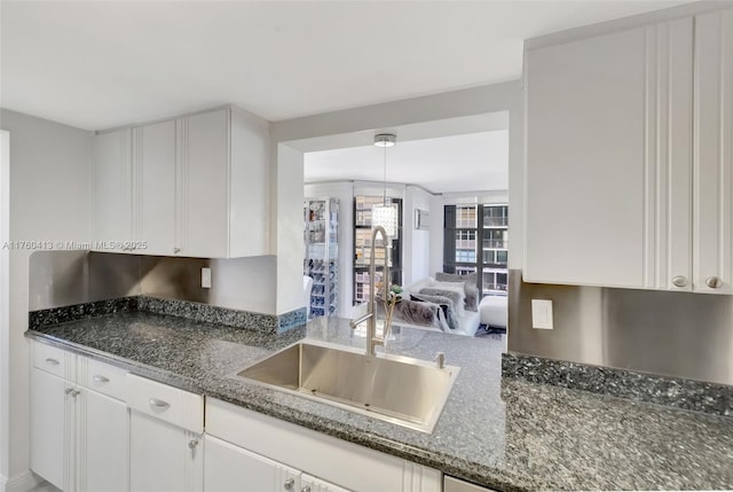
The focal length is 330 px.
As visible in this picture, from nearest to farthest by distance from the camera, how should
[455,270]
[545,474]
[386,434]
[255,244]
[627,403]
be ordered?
[545,474] → [386,434] → [627,403] → [255,244] → [455,270]

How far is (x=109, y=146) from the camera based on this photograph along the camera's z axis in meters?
2.12

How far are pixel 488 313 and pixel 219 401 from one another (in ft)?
14.8

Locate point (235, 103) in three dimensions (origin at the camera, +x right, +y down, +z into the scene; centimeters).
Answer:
(-69, -75, 173)

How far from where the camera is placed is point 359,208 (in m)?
5.02

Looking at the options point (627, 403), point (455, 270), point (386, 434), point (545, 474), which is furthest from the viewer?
point (455, 270)

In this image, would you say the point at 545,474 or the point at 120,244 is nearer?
the point at 545,474

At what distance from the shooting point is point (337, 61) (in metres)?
1.30

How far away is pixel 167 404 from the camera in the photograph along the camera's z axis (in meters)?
1.37

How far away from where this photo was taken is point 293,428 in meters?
1.12

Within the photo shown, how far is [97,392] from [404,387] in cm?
151

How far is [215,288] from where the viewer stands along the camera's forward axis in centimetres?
220

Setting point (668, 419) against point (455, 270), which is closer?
point (668, 419)

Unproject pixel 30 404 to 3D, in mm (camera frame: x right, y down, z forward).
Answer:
(-1959, 921, 1920)

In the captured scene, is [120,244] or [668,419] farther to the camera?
[120,244]

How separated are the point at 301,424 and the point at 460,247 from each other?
5957 millimetres

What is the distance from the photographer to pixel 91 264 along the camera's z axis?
223 cm

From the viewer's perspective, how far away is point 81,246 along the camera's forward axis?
215 centimetres

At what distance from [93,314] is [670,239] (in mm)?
3081

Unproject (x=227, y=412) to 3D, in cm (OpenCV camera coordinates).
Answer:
(-53, 63, 125)

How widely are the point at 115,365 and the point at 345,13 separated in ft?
5.88

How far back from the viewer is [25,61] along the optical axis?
1309mm

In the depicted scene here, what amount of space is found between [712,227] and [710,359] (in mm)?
510
